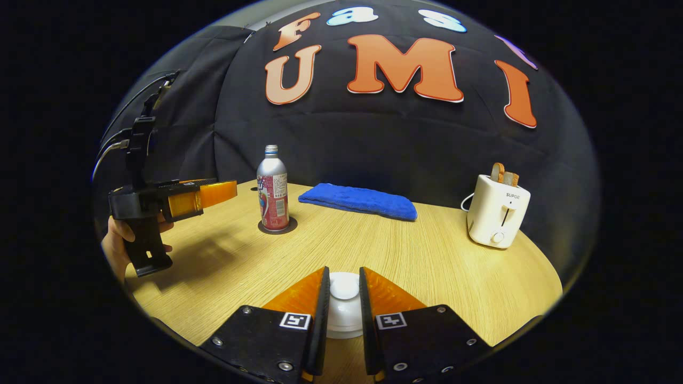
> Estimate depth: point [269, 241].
It's roughly 332 mm from the lens.
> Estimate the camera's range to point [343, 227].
417 mm or so.
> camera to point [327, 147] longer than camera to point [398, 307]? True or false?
true
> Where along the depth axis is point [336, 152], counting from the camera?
I'd say 622 mm.
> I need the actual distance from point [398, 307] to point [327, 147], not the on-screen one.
Roughly 625 mm.
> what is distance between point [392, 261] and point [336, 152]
It's about 481 mm.
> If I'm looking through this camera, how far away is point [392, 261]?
That's 287 mm.
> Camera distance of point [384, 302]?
The depth is 86 mm.
